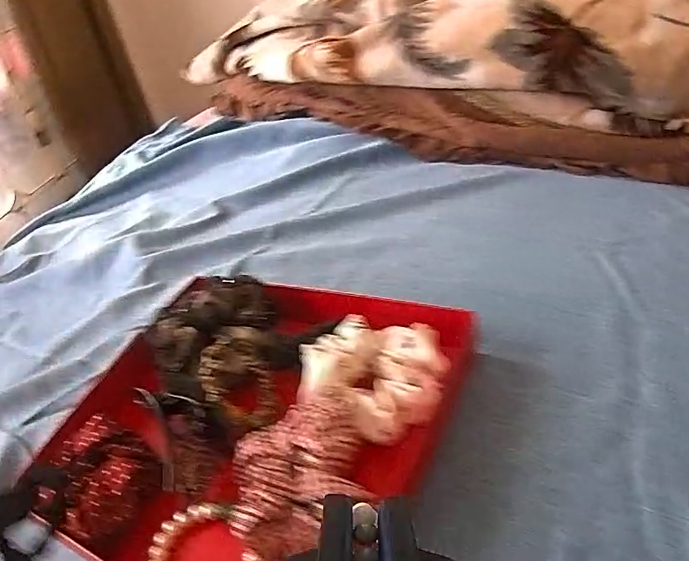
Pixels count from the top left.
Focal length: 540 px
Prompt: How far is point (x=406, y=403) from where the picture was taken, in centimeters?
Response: 29.2 centimeters or so.

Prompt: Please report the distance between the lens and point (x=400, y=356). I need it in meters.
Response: The depth is 0.311 meters.

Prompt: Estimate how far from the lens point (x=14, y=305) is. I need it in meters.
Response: 0.560 meters.

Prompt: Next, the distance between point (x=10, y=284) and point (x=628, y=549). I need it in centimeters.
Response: Best guess: 68.2 centimeters.

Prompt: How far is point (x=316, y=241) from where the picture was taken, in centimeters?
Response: 50.4 centimeters or so.

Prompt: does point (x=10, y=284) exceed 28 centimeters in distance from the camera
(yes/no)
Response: yes

